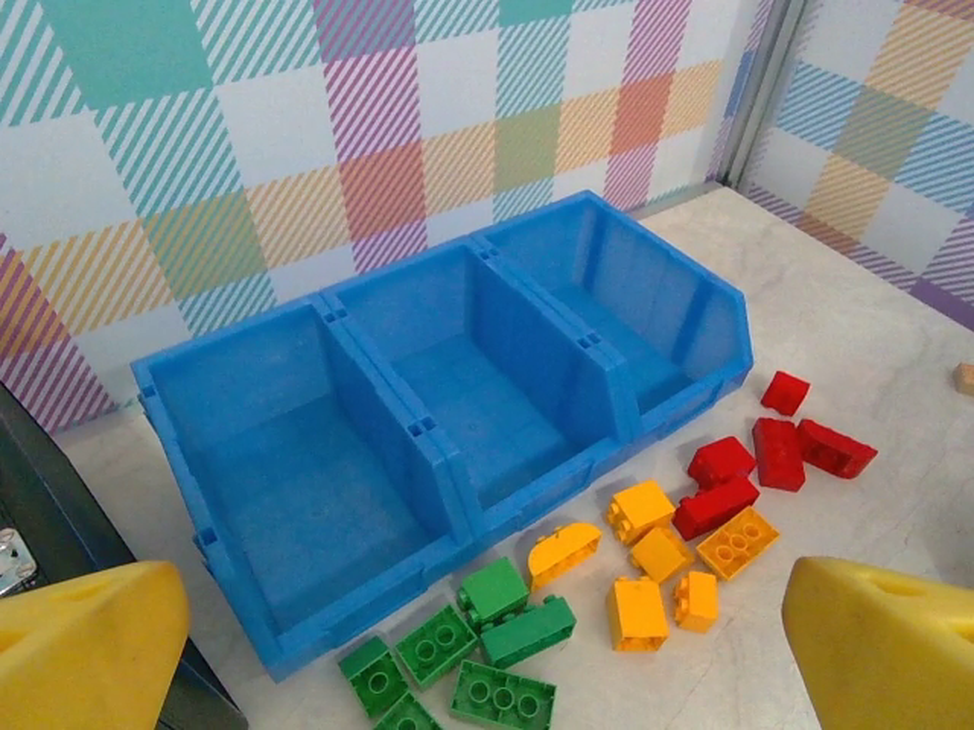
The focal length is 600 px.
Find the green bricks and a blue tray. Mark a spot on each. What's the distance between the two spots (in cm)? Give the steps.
Green bricks: pixel (525, 628), depth ≈ 39.8 cm
Blue tray: pixel (442, 457), depth ≈ 39.5 cm
Gap in the image plane ≈ 12.8 cm
Depth gap = 39.8 − 39.5 = 0.3 cm
Total distance = √(gap in the image plane² + depth gap²) = √(12.8² + 0.3²) = 12.8 cm
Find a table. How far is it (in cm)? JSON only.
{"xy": [853, 335], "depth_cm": 64.8}
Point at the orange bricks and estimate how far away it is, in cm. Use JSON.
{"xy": [662, 563], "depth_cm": 44.2}
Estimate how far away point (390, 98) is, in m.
0.539
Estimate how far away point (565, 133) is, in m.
0.683
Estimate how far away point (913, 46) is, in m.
0.665
